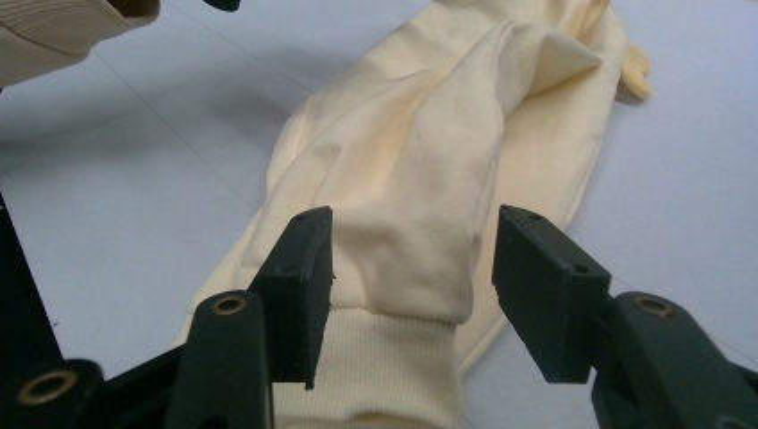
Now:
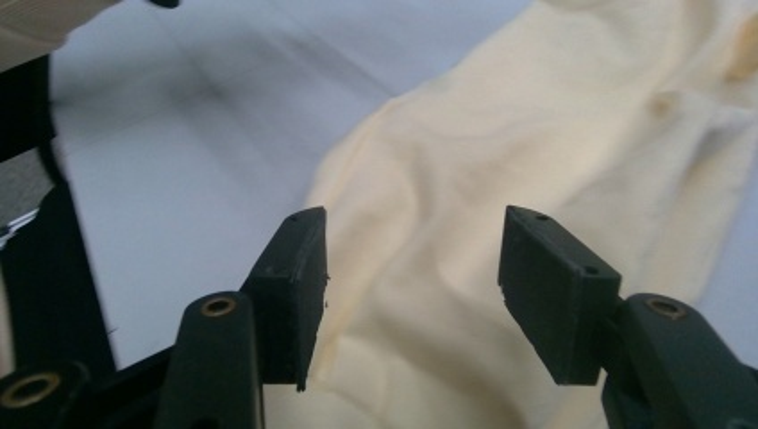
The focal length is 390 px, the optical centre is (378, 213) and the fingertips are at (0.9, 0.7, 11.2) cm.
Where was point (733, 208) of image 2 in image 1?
[595, 151]
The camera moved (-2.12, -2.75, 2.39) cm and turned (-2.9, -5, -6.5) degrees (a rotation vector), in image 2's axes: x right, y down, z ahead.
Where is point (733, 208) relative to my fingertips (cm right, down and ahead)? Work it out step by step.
Match in image 1: (595, 151)
Lens distortion: small
Without the rotation = (595, 151) rotated by (2.9, 5, 6.5) degrees = (651, 155)
Disparity in x = 651 - 733 = -82 px
Pixels from centre = 651 - 378 = 273 px
Depth = (focal length · move right - pixels from centre · move ahead) / disparity = (390 · (-2.12) - 273 · 2.39) / (-82) = (-826.8 - 652.47) / (-82) = -1479.27 / (-82) = 18.0 cm
Right of the camera ≈ 16.6 cm
Down from the camera ≈ -0.3 cm
Offset = (right, down, depth) - fingertips = (16.6, -0.3, 18.0) - (0.9, 0.7, 11.2) = (15.7, -1.0, 6.8) cm
Between the fingers? no
